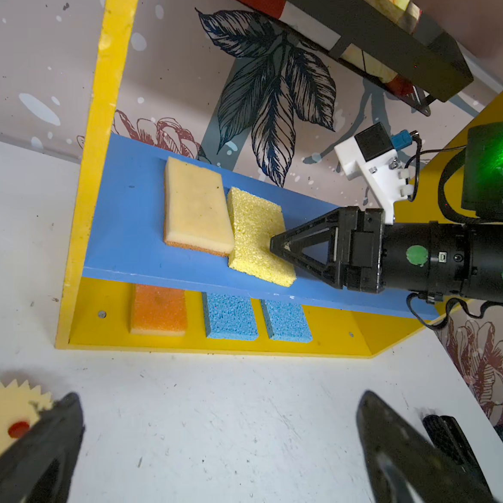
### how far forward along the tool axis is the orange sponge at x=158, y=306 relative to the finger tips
Around 0.233 meters

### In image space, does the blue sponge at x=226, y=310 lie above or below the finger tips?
Above

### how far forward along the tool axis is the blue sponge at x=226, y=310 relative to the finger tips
Around 0.269 meters

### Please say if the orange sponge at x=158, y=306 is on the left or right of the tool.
Left

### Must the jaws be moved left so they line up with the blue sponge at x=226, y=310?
Nope

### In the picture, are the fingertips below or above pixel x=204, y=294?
Below

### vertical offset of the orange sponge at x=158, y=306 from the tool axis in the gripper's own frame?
Down: 0.149 meters

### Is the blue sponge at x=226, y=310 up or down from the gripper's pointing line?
Down

